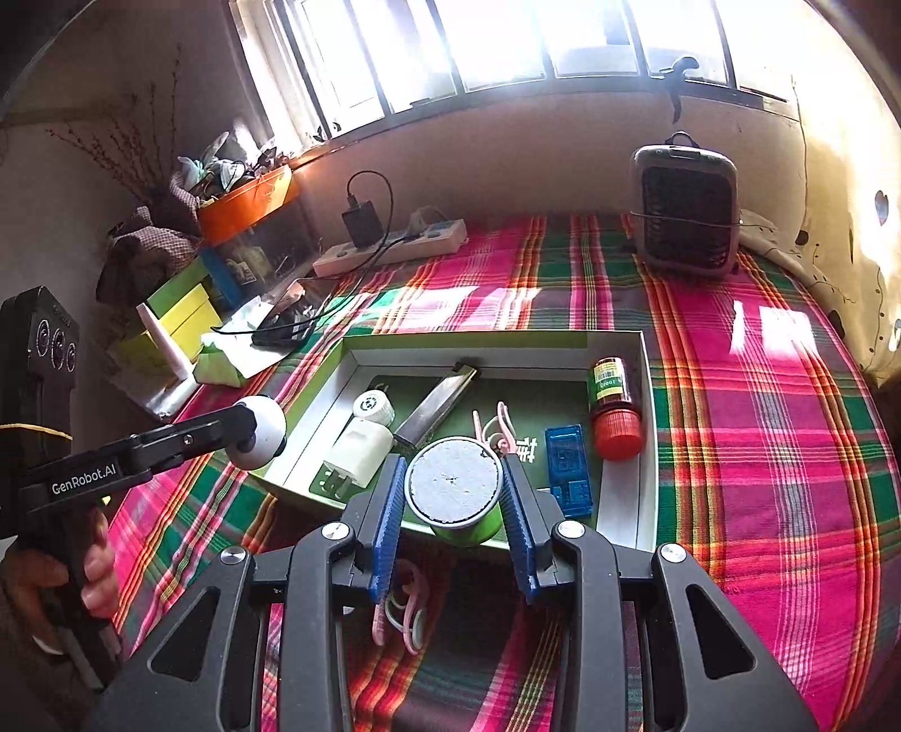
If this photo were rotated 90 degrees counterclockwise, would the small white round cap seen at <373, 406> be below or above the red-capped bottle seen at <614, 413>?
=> below
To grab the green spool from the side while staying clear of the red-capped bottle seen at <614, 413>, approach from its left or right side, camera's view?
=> left
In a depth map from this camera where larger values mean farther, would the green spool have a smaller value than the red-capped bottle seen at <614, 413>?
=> yes
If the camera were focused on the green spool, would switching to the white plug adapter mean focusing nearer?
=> no
